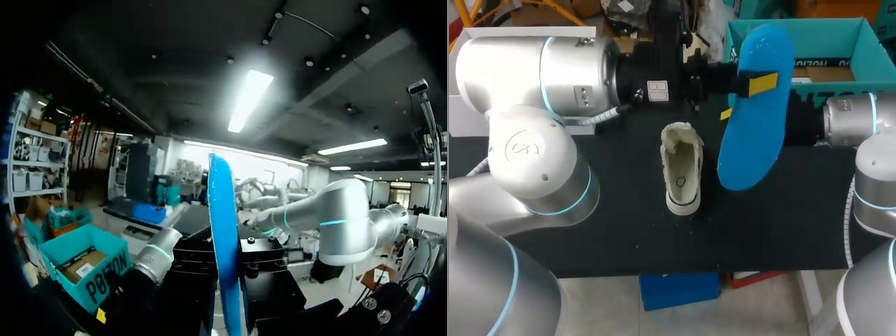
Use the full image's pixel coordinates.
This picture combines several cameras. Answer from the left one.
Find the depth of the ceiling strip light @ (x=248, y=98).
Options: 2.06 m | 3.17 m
2.06 m
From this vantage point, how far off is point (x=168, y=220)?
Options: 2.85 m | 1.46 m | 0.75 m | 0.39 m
1.46 m
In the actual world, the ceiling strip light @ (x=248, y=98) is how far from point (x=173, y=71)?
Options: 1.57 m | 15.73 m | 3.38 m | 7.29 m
1.57 m
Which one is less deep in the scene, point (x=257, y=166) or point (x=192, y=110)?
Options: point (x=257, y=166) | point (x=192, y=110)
point (x=192, y=110)
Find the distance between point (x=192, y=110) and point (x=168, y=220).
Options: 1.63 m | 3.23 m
3.23 m
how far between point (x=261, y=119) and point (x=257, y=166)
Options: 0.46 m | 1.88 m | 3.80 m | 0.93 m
1.88 m
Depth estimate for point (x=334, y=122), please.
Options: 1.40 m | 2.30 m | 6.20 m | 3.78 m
2.30 m
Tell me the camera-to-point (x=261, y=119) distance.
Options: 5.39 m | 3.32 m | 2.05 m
3.32 m
